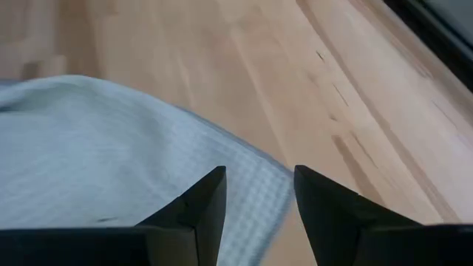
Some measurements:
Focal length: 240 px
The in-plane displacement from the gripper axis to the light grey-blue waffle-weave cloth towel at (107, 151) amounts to 123 millimeters left and 29 millimeters down.
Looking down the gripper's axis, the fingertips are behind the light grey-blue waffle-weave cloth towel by 90 millimeters.
